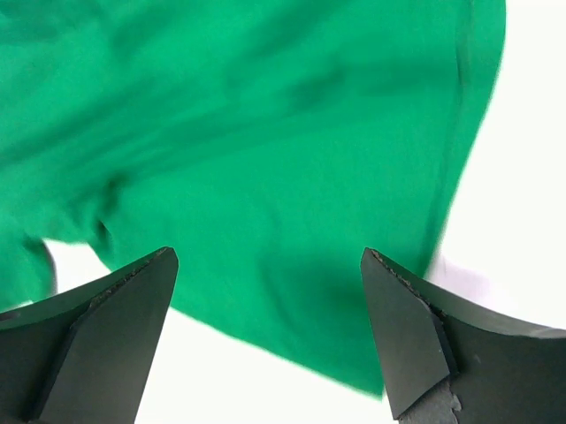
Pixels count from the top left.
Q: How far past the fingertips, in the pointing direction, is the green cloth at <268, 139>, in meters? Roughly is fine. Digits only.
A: 0.11
